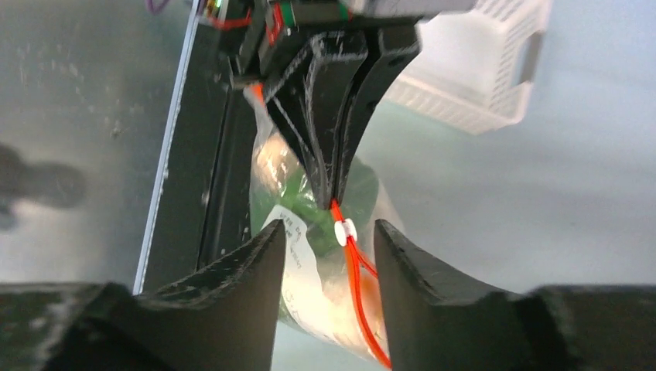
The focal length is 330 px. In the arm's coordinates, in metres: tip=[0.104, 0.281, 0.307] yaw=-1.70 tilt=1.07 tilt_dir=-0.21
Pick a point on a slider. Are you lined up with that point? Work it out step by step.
Slider: at (344, 230)
Where the gripper would land if it went straight down: (312, 232)
Gap right in the picture ≈ 0.016 m
Gap up in the picture ≈ 0.000 m
Picture right, in the arm's axes = (cos(yaw), sin(yaw)) = (cos(-1.70), sin(-1.70)) = (-0.129, -0.992)
Picture up, in the arm's axes = (-sin(yaw), cos(yaw)) = (0.992, -0.129)
Move = gap right · picture right + gap up · picture up = 0.016 · (-0.129, -0.992) + 0.000 · (0.992, -0.129) = (-0.002, -0.016) m
Target = tip + move = (0.104, 0.281) + (-0.002, -0.016) = (0.102, 0.265) m
Distance to move = √((-0.002)² + (-0.016)²) = 0.016 m
Lined up (within 0.02 m)? 0.016 < 0.02, so yes
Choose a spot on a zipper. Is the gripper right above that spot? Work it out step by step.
Zipper: at (358, 270)
Where the gripper would land if it went straight down: (312, 232)
Gap right in the picture ≈ 0.022 m
Gap up in the picture ≈ -0.022 m
Picture right, in the arm's axes = (cos(yaw), sin(yaw)) = (cos(-1.70), sin(-1.70)) = (-0.129, -0.992)
Picture up, in the arm's axes = (-sin(yaw), cos(yaw)) = (0.992, -0.129)
Move = gap right · picture right + gap up · picture up = 0.022 · (-0.129, -0.992) + (-0.022) · (0.992, -0.129) = (-0.025, -0.019) m
Target = tip + move = (0.104, 0.281) + (-0.025, -0.019) = (0.079, 0.262) m
Distance to move = √((-0.025)² + (-0.019)²) = 0.031 m
Lined up (within 0.02 m)? 0.031 ≥ 0.02, so no
